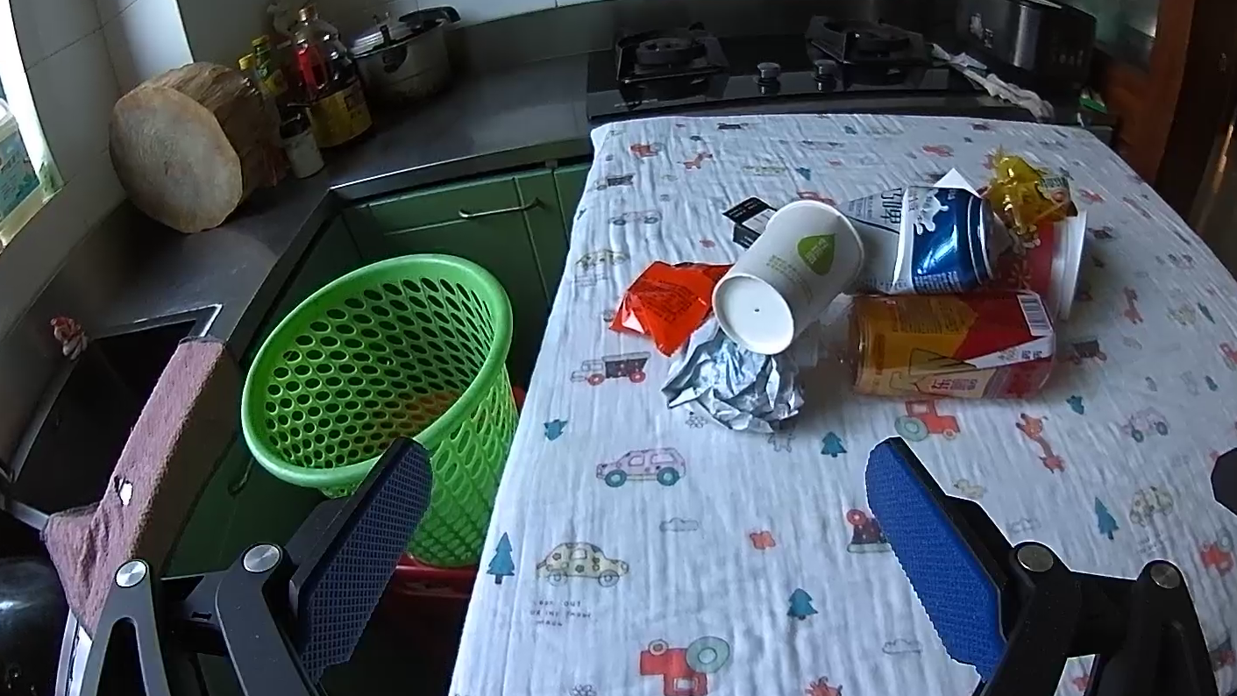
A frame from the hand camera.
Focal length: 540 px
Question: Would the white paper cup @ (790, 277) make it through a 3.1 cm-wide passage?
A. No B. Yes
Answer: A

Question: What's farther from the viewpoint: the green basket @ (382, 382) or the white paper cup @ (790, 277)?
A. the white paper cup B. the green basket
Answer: B

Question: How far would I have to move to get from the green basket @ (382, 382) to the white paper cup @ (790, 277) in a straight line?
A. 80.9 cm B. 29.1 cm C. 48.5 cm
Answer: C

